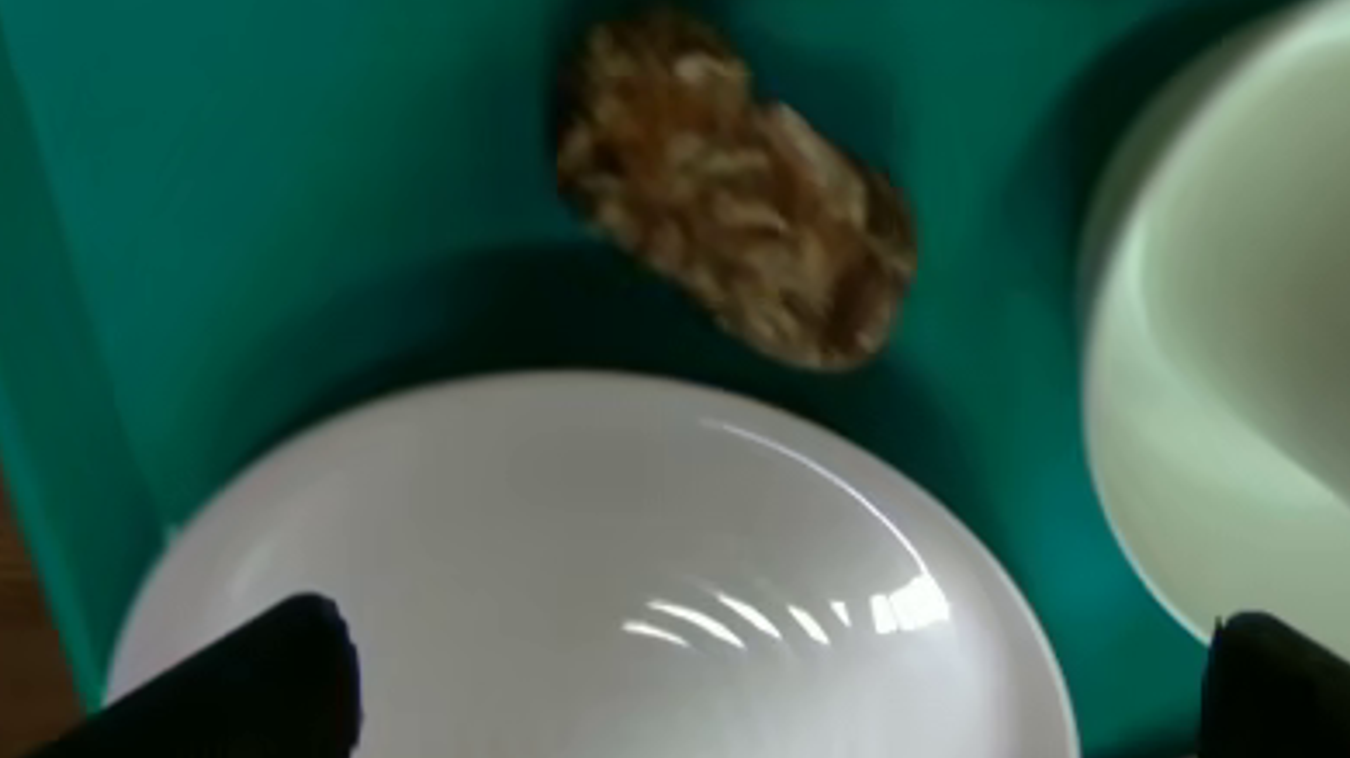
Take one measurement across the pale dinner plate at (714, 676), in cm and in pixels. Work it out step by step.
Actual span ≈ 16.7 cm
Opposite edges: (129, 626), (1036, 626)
Apparent span = 1036 - 129 = 907 px
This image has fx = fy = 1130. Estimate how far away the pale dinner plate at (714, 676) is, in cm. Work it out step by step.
Depth = focal length × actual span / apparent span = 1130 × 16.7 / 907 = 20.8 cm
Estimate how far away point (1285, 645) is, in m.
0.084
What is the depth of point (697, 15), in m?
0.192
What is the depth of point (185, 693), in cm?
7.3
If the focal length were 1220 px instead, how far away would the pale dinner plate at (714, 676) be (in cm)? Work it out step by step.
Depth = focal length × actual span / apparent span = 1220 × 16.7 / 907 = 22.5 cm
